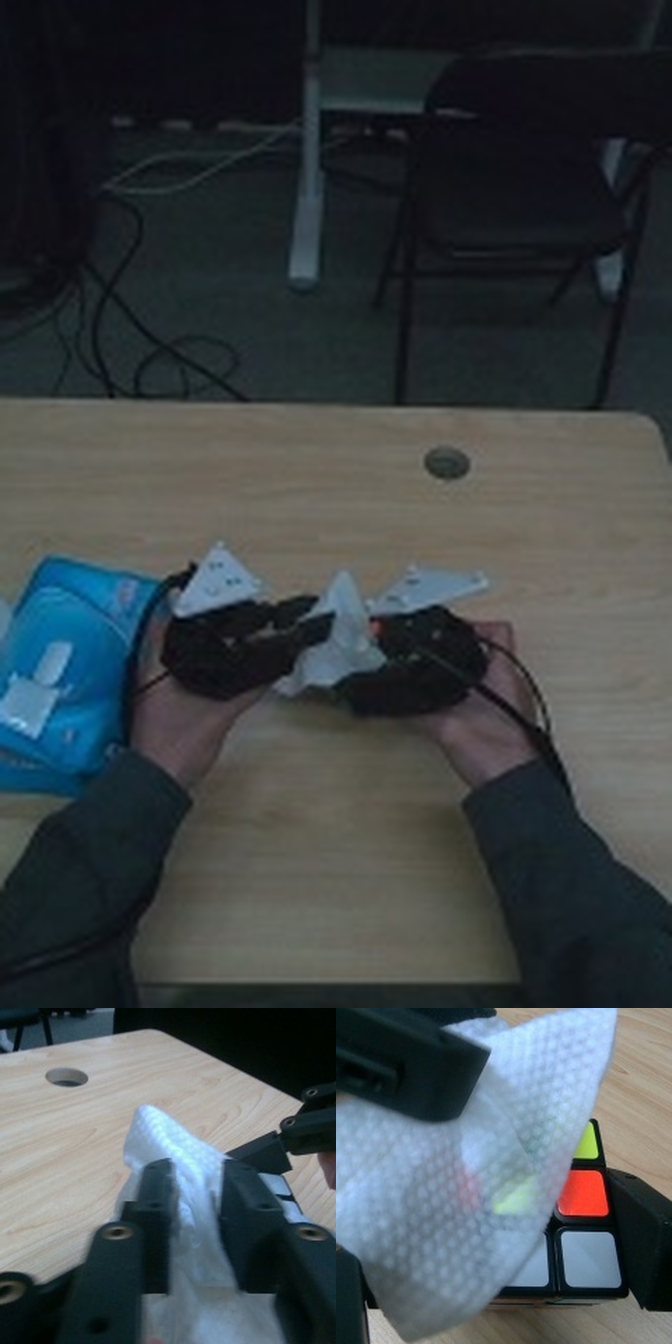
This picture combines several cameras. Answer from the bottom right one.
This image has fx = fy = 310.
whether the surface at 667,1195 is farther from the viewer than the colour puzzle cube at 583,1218 Yes
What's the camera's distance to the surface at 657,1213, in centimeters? Approx. 7.0 centimeters
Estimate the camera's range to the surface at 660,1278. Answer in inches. Approx. 2.8 inches
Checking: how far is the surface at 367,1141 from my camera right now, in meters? Approx. 0.082 meters
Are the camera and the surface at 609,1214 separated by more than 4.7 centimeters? Yes
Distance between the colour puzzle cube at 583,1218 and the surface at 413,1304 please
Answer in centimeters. Approx. 5.5 centimeters
